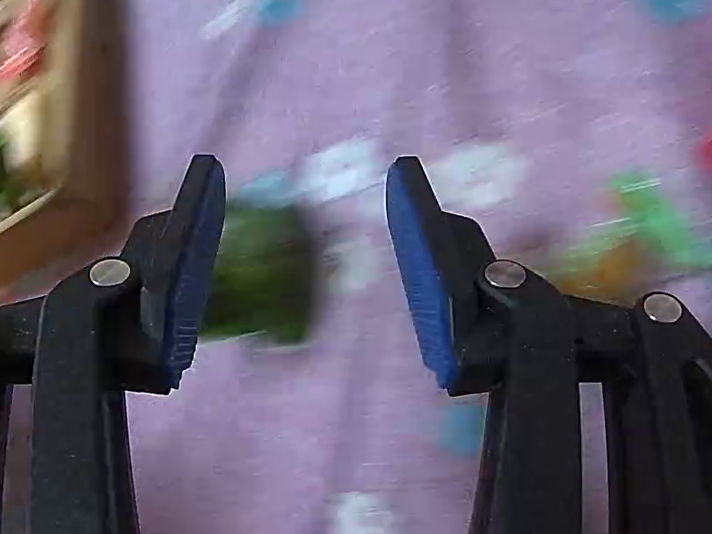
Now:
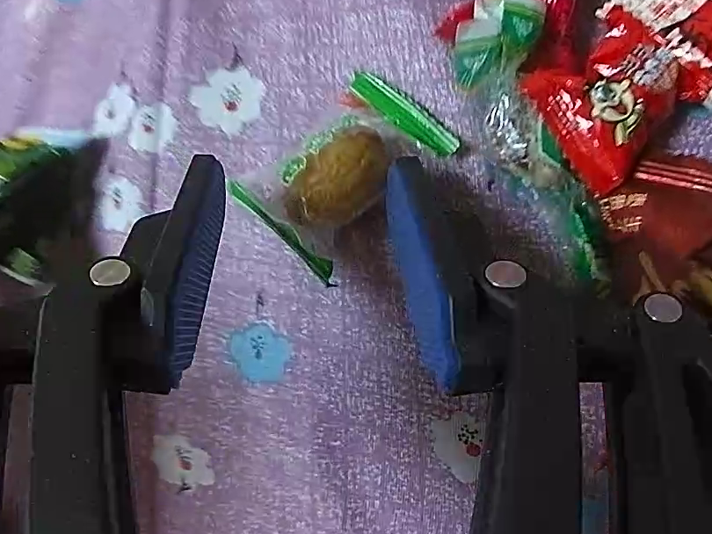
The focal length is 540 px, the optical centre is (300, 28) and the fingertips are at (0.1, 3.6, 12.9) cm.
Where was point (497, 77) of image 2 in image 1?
out of view
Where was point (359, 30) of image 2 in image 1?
[618, 130]
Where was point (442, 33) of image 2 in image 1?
[702, 149]
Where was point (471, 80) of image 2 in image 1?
out of view
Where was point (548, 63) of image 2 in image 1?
out of view
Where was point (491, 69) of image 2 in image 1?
out of view
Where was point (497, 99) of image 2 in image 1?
out of view
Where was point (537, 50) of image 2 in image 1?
out of view
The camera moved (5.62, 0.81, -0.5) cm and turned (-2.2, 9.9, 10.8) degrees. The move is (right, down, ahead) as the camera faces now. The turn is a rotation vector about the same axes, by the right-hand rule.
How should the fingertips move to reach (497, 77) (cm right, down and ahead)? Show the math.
Match in image 1: out of view, so can't triangulate
Depth by eye ≈ 11.3 cm
Right of the camera ≈ 4.3 cm
Down from the camera ≈ 1.1 cm
From the fingertips = (right, down, depth) − fingertips = (4.3, 1.1, 11.3) − (0.1, 3.6, 12.9) = (4.2, -2.5, -1.6) cm
Between the fingers? no
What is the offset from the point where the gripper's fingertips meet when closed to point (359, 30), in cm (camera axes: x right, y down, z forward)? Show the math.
Match in image 1: (618, 130)
Lens distortion: too large to triangulate
Depth by eye ≈ 15.8 cm
Right of the camera = (x − centre x) × depth ÷ focal length = (359 − 300) × 15.8 ÷ 540 = 1.7 cm
Down from the camera = (y − centre y) × depth ÷ focal length = (30 − 28) × 15.8 ÷ 540 = 0.1 cm
From the fingertips = (right, down, depth) − fingertips = (1.7, 0.1, 15.8) − (0.1, 3.6, 12.9) = (1.6, -3.5, 2.9) cm
Between the fingers? no
